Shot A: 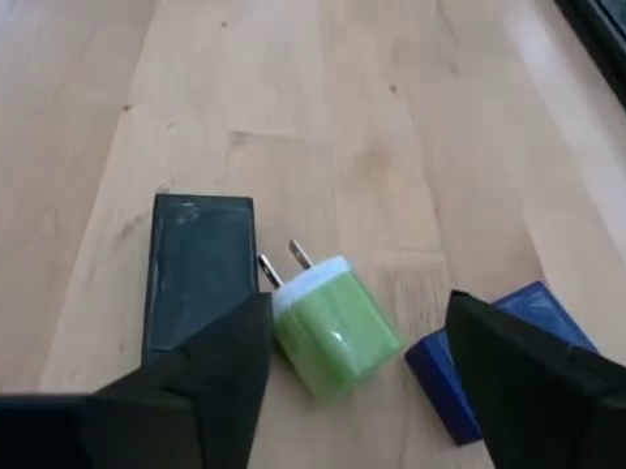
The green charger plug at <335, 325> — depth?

12.7 cm

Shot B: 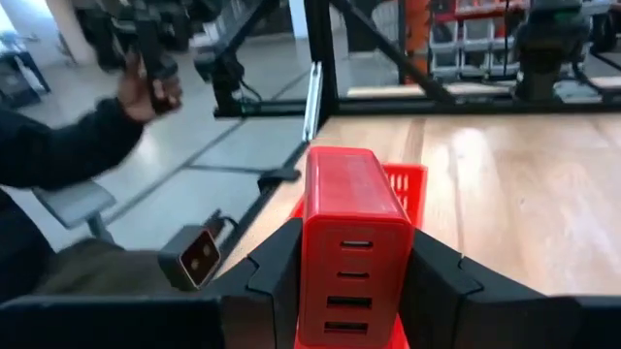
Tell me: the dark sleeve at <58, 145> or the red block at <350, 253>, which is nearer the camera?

the red block

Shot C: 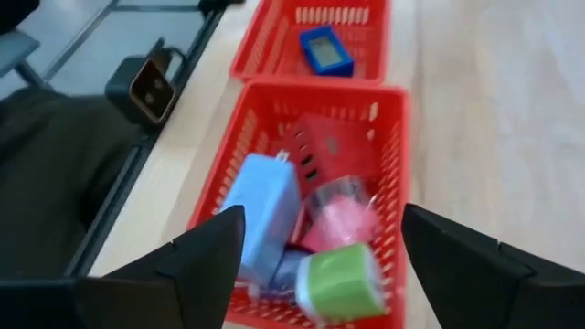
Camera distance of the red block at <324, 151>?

18.1 cm

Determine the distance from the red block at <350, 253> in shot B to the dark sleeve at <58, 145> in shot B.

69.7 cm

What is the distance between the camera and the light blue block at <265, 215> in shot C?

13.7 cm

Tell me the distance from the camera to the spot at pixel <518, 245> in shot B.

28.8 cm

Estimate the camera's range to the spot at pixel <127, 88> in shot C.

23.4 cm

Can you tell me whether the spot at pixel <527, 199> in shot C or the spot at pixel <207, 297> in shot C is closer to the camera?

the spot at pixel <207, 297> in shot C

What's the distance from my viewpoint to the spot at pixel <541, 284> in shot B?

25.1 cm

